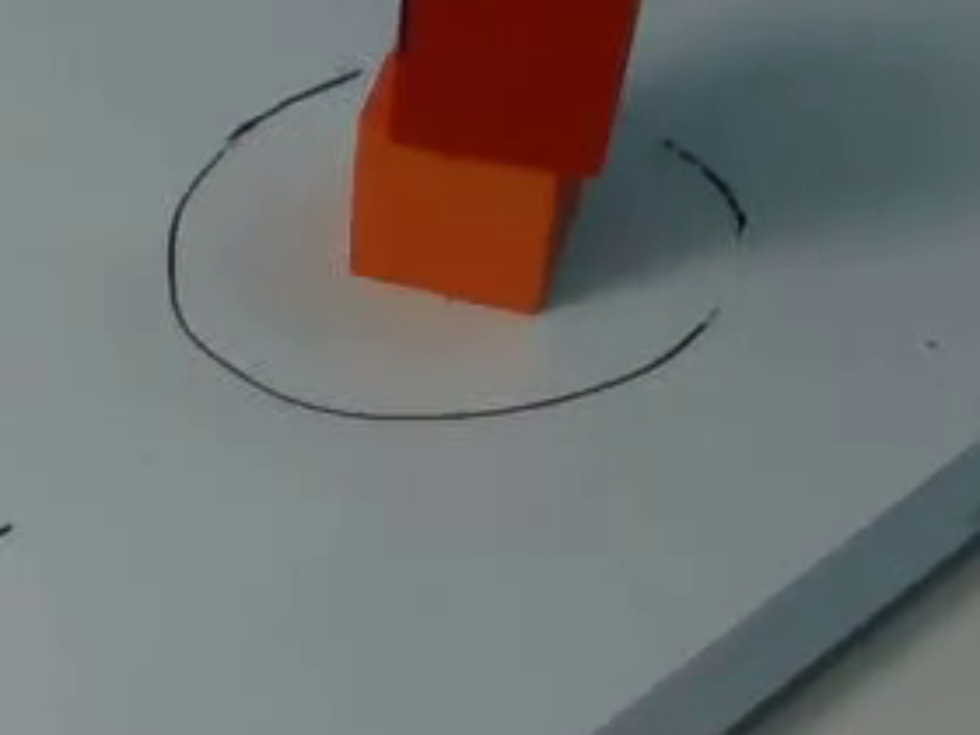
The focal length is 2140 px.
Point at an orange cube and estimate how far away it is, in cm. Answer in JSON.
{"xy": [453, 225], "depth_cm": 51.6}
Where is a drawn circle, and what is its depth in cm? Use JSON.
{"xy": [327, 341], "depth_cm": 52.6}
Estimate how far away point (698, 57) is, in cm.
59.5
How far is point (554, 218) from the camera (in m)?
0.507
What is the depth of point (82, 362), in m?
0.524
